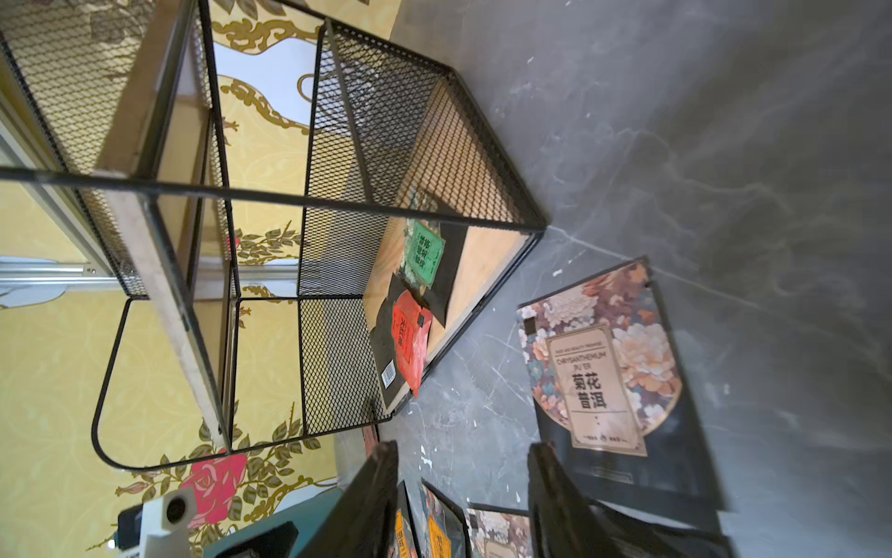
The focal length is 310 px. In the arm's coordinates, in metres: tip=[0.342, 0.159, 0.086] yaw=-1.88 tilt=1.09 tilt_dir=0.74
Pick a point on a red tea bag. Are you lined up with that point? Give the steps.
Red tea bag: pixel (410, 328)
Spot straight below the gripper: (614, 406)
Offset right in the image: about -0.175 m
Offset up in the image: about 0.010 m
Image right, in the arm's axes = (cos(yaw), sin(yaw)) = (cos(-1.88), sin(-1.88)) = (-0.304, -0.953)
Image up, in the arm's axes = (-sin(yaw), cos(yaw)) = (0.953, -0.304)
Move = offset right * image right + offset up * image up = -0.175 * (-0.304, -0.953) + 0.010 * (0.953, -0.304) = (0.063, 0.164) m
Target = tip + move = (0.342, 0.159) + (0.063, 0.164) = (0.405, 0.323) m
Distance to move = sqrt(0.063^2 + 0.164^2) = 0.176 m
Lined up (within 0.02 m)? 0.176 >= 0.02, so no
